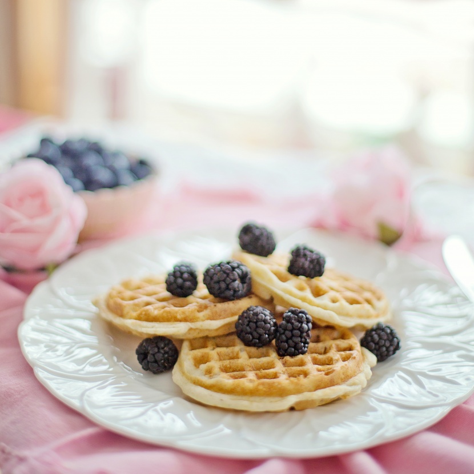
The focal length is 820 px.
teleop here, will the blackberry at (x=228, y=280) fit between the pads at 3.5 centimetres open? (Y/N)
Y
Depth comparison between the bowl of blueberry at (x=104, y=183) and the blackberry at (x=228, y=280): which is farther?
the bowl of blueberry
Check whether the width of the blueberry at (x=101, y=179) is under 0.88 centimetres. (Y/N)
N
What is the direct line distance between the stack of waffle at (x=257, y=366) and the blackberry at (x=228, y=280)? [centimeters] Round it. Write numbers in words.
five centimetres
